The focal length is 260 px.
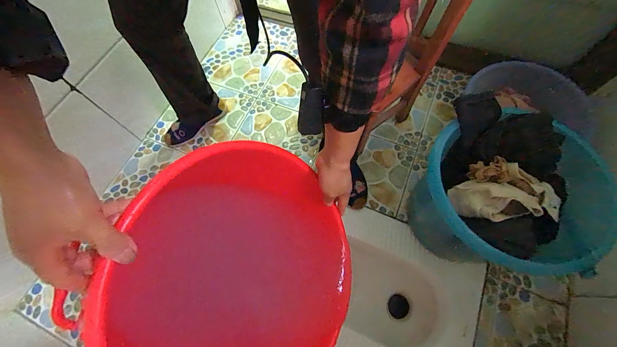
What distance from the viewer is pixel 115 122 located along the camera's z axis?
813 mm

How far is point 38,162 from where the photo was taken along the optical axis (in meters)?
0.22

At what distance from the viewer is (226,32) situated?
112.4 cm

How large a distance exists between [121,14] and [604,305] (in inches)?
48.01

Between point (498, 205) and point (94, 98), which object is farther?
point (94, 98)

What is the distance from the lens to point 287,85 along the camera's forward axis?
3.294 feet

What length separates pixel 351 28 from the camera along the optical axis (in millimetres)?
260

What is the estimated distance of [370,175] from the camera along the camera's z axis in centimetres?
84.3

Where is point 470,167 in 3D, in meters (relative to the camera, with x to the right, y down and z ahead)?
(0.349, -0.012, 0.563)

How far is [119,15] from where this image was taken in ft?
1.67

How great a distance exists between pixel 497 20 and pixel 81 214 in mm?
1055

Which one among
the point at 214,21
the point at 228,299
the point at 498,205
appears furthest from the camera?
the point at 214,21

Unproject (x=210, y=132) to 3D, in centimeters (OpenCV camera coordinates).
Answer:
(-35.3, -14.8, 93.7)

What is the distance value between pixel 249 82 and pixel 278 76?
0.12 meters

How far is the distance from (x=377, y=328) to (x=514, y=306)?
378 mm

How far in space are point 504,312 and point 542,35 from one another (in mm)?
709

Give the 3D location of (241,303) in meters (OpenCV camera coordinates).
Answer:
(-0.112, 0.217, 0.435)

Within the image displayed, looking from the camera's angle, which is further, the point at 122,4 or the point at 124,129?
the point at 124,129

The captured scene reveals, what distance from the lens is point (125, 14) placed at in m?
0.51

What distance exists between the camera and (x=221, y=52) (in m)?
1.09

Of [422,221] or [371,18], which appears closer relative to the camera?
[371,18]

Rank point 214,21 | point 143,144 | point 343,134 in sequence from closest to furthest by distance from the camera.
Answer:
point 343,134
point 143,144
point 214,21

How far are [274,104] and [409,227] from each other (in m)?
0.63
